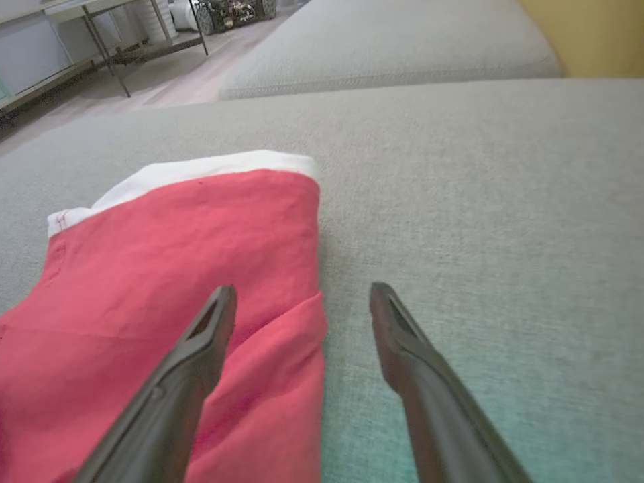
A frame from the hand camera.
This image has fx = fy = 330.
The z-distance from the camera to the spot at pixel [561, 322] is 13cm.
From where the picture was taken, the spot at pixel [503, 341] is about 13cm away.
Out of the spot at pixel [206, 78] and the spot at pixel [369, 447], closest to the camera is the spot at pixel [369, 447].
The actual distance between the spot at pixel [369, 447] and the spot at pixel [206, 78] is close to 214cm.
